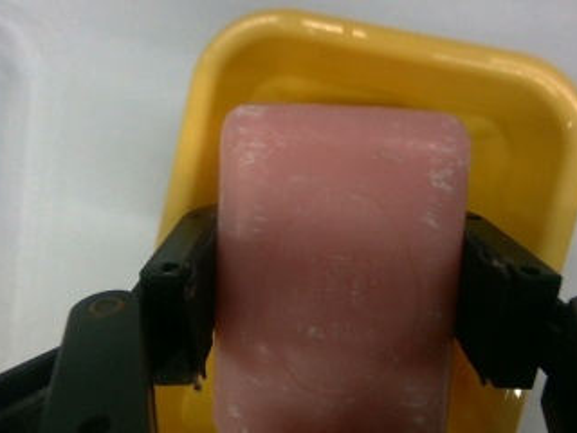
1. So how far is the pink soap bar seen at (341, 271) from the yellow soap dish seen at (541, 118)? Use m. Answer in a sentence.
The pink soap bar seen at (341, 271) and the yellow soap dish seen at (541, 118) sit about 0.061 meters from each other.
2. Is the separation between the yellow soap dish seen at (541, 118) and the camera under 0.05 meters?
No
3. How far does the camera sit from the pink soap bar seen at (341, 271)? Use m. Answer in a sentence.
The camera sees the pink soap bar seen at (341, 271) at a depth of 0.070 meters.
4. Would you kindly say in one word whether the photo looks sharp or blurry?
Blurry
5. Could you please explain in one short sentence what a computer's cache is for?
A cache keeps frequently used data close at hand so that it can be accessed more quickly.
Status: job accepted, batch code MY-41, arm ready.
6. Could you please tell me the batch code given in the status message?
The batch code is MY-41.
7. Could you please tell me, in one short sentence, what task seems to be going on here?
The gripper seems to be picking up a pink bar of soap from a yellow container or placing it there.
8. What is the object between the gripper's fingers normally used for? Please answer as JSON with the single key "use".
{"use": "washing"}
